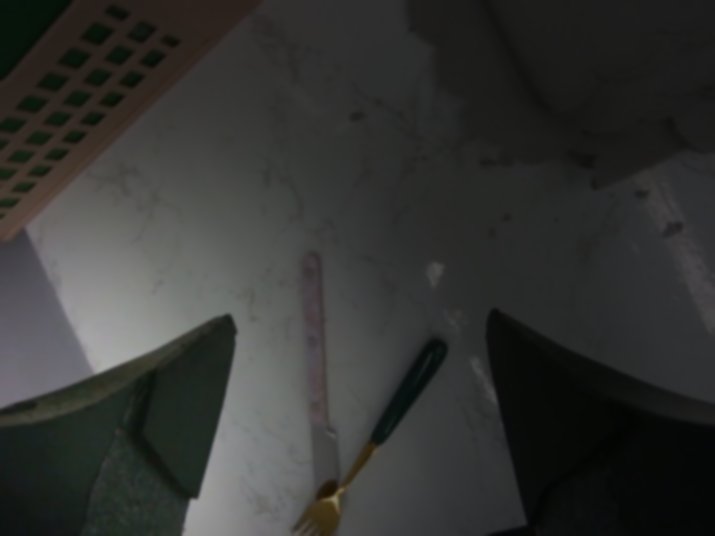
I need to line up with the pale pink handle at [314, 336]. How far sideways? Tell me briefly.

31 mm left.

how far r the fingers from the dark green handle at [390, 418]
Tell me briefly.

Around 153 mm to the dark green handle at [390, 418].

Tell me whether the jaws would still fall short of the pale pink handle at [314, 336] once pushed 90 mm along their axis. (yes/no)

No.

